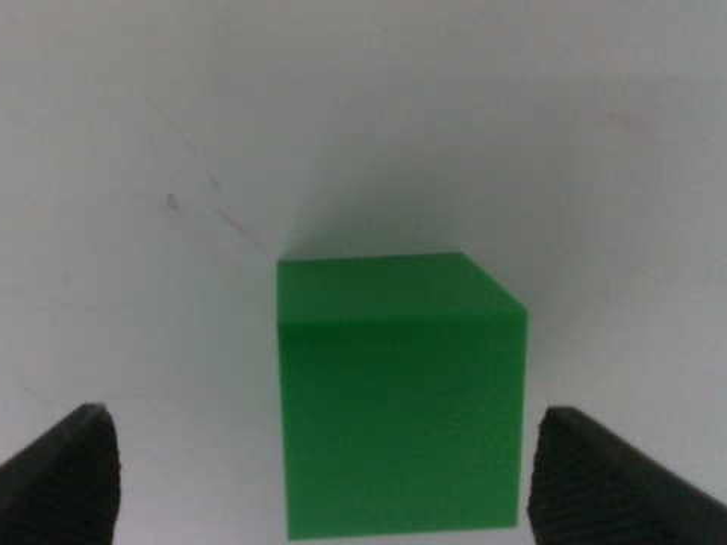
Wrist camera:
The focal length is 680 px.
[request] Across and up/down, how far is the green cube from where the TCP is pointing?
[reply] 11 millimetres right; 6 millimetres up.
[request] Find the distance between the green cube and the camera.
[reply] 141 millimetres.
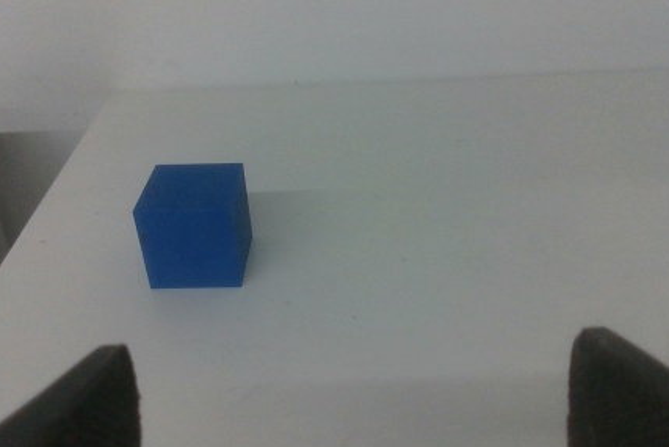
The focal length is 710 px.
[request] Find the distance between the blue cube and the camera.
[reply] 364 millimetres.
